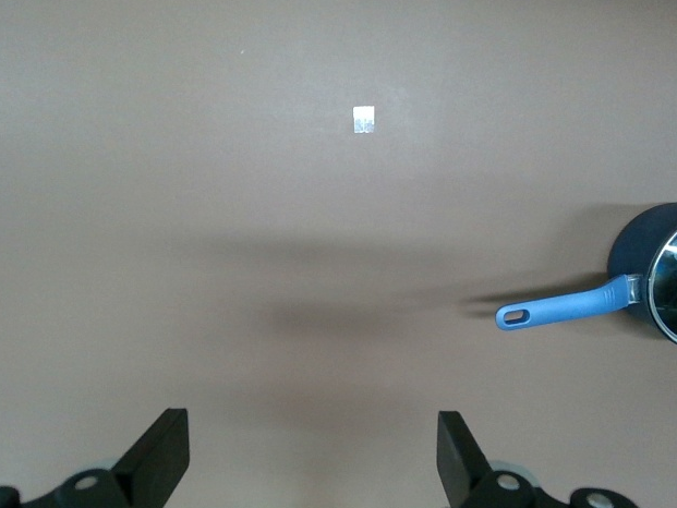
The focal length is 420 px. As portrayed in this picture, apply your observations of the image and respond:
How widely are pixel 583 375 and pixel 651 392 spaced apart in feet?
0.328

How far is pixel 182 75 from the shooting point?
1.655 ft

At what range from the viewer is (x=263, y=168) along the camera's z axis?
524 millimetres

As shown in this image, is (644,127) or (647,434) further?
(647,434)

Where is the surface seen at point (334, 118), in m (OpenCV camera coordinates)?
(-0.005, -0.164, 0.512)

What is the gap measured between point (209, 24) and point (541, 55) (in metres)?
0.389

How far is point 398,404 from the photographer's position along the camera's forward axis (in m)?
0.593

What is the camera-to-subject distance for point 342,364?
22.89 inches

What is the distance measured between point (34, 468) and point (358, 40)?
75.7cm

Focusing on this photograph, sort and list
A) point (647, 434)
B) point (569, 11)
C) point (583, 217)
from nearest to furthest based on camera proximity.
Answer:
point (569, 11), point (583, 217), point (647, 434)

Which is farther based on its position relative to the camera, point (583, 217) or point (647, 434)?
point (647, 434)

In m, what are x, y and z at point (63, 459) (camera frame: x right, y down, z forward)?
(-0.410, 0.307, 0.624)

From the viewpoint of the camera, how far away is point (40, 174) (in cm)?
53.4

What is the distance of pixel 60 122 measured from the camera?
519 millimetres

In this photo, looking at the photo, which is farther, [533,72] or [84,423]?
[84,423]

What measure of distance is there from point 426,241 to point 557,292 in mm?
189

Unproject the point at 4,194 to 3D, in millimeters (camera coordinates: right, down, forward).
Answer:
(-427, -76, 540)

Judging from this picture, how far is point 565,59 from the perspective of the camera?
0.492 metres

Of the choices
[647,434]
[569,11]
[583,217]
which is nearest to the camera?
[569,11]

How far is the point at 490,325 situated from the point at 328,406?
250mm

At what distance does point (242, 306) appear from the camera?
1.855 ft

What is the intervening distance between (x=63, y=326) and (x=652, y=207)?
2.595 feet

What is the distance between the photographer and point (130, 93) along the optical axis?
1.673 ft
